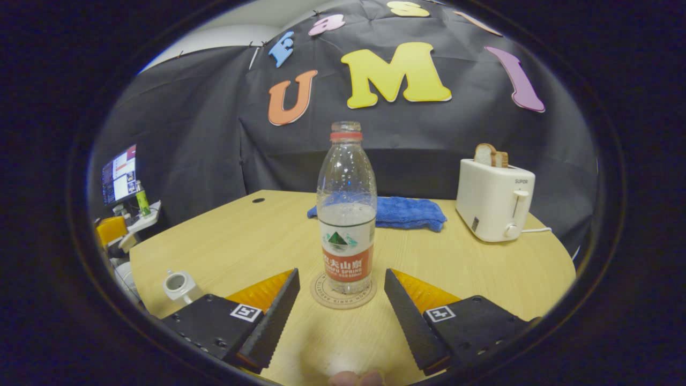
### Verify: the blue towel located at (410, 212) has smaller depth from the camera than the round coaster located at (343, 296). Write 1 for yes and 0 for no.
0

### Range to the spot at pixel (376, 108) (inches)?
18.5 in

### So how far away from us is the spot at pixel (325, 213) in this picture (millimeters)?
158 mm

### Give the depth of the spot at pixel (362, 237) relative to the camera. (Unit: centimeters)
16.2 cm

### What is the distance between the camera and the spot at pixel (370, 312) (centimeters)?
16.6 cm

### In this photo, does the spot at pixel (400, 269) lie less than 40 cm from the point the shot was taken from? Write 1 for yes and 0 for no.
1

